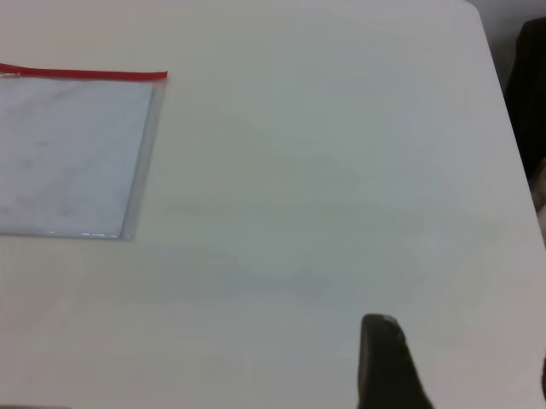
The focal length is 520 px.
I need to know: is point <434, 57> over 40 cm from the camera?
yes

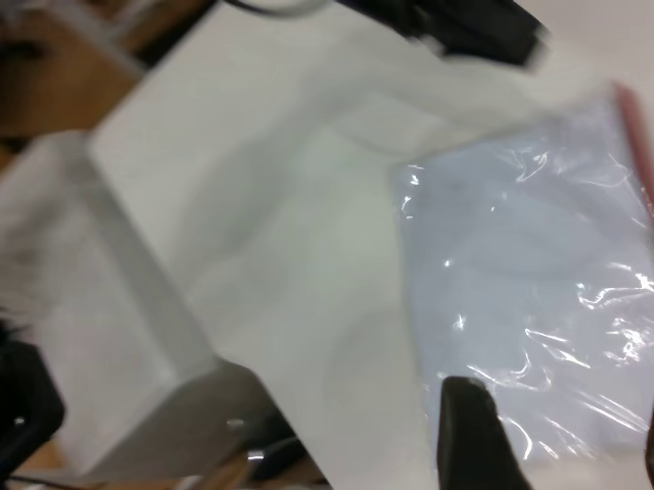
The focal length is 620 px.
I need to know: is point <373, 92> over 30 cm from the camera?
yes

